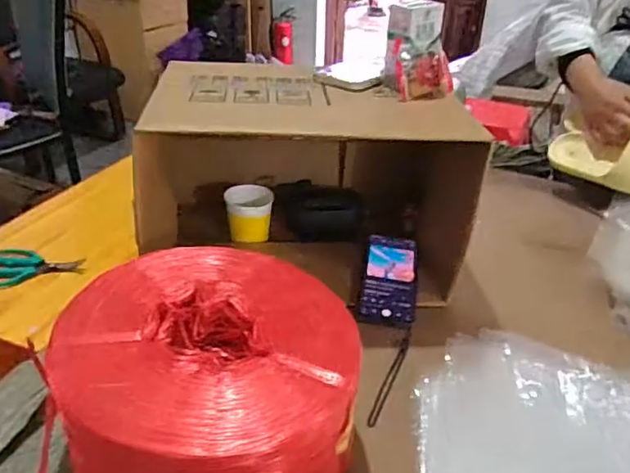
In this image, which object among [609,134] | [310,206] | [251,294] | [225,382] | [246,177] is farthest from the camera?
[609,134]

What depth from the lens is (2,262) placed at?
85.0cm

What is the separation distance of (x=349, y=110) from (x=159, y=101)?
9.31 inches

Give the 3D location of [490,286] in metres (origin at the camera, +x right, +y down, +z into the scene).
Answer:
(0.272, 0.077, 0.882)

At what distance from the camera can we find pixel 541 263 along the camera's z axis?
34.18 inches

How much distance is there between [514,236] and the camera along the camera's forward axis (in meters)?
0.938

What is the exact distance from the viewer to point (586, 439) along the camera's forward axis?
0.550 metres

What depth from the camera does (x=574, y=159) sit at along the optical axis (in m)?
1.098

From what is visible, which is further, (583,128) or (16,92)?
(16,92)

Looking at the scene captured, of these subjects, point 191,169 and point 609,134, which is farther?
point 609,134

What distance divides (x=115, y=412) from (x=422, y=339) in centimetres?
45.2

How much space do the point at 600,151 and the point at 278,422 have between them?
873 millimetres

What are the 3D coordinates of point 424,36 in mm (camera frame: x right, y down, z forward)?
(150, -274, 780)

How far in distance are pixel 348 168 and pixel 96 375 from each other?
63.1cm

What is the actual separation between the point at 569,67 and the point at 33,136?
6.094ft

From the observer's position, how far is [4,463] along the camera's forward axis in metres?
0.541

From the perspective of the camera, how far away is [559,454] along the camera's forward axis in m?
0.536

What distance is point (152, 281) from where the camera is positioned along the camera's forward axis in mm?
592

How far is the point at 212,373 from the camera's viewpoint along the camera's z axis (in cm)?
48.5

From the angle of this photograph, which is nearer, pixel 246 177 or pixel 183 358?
pixel 183 358

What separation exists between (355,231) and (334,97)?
202 millimetres

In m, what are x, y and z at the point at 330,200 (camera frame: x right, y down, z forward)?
(0.023, -0.053, 0.833)

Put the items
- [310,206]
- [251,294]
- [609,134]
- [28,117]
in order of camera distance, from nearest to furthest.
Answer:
1. [251,294]
2. [310,206]
3. [609,134]
4. [28,117]
